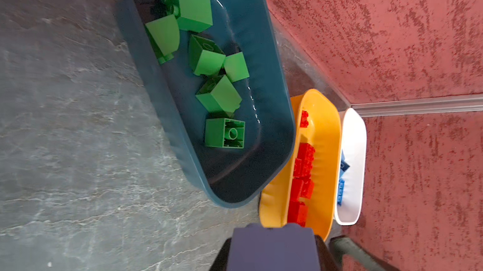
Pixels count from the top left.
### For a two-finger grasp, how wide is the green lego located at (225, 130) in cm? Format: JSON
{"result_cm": 4.7}

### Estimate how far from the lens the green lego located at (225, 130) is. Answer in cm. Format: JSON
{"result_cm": 25.0}

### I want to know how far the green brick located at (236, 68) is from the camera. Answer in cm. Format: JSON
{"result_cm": 27.8}

